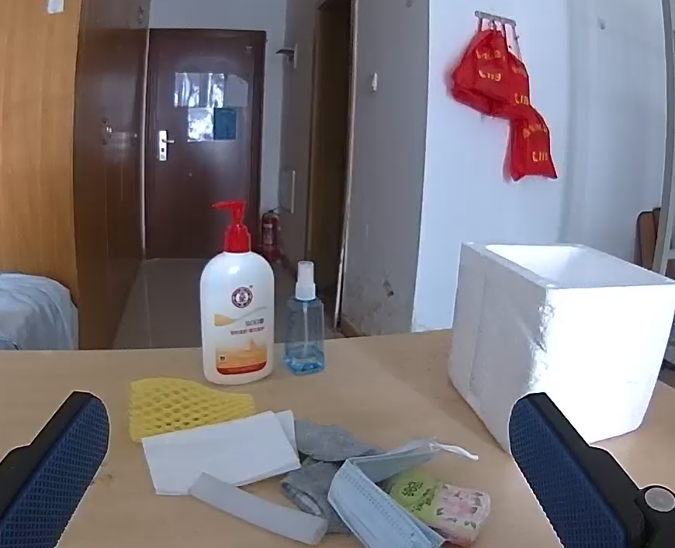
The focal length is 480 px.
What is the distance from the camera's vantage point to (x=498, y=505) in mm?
326

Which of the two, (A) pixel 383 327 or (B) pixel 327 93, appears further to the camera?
(B) pixel 327 93

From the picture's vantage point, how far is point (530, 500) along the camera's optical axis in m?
0.329

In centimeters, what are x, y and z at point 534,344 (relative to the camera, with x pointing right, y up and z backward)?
(16.0, -5.8, -36.2)

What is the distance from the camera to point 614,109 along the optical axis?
1.933 meters

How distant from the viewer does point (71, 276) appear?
4.966ft

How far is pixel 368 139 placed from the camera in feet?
7.205

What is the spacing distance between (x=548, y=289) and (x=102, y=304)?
2043mm

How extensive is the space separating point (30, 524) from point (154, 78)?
415.4 cm

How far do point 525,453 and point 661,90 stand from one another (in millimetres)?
2766

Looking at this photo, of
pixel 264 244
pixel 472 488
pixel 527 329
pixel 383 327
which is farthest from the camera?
pixel 264 244

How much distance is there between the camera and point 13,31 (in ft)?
3.987

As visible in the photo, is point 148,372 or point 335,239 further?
point 335,239

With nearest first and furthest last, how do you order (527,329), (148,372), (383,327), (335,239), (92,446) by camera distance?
(92,446)
(527,329)
(148,372)
(383,327)
(335,239)

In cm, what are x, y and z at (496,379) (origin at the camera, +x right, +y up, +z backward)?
(14.8, -9.8, -42.0)

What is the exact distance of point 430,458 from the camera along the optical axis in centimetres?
39.1

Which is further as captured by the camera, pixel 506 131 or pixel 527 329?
pixel 506 131

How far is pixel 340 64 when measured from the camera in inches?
108.43

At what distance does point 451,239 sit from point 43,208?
1.520 m

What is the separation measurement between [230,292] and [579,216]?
1.986 meters

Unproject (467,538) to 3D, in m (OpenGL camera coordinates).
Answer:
(0.090, -0.178, -0.279)

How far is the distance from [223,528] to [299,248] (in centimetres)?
320.7

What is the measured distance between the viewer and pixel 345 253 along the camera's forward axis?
2.550m
